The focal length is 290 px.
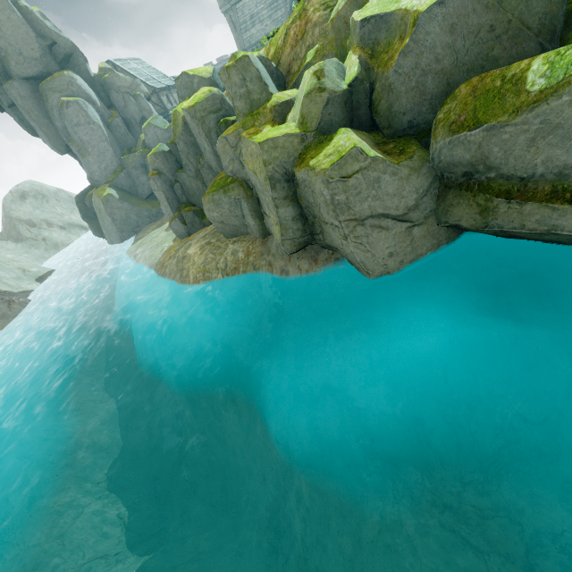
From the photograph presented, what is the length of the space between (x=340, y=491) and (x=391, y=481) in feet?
5.50

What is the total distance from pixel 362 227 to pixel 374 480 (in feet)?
25.1

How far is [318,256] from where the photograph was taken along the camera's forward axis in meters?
11.8

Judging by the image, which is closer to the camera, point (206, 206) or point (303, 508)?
point (303, 508)

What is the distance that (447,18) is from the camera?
24.4 ft

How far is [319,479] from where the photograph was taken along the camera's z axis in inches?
376

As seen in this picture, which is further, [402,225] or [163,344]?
[163,344]

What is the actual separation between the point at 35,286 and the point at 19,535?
102ft

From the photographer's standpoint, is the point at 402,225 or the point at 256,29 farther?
the point at 256,29

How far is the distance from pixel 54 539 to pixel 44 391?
415 inches

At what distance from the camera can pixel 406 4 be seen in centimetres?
838

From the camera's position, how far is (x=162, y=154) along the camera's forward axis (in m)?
19.1

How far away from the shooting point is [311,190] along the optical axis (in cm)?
917

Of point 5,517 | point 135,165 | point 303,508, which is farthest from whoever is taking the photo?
point 135,165

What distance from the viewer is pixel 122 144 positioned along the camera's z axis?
34969 mm

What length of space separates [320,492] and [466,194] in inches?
409

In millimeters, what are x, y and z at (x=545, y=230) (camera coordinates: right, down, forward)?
(6142, -1321, 6766)

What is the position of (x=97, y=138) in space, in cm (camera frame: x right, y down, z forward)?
(-2111, -1660, 3209)

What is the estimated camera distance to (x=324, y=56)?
11328mm

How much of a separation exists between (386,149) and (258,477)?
50.8ft

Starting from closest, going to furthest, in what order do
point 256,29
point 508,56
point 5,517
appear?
point 508,56
point 5,517
point 256,29

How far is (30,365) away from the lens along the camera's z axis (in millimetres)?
21875

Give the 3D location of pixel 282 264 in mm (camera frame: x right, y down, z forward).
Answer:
(-135, -908, 12367)
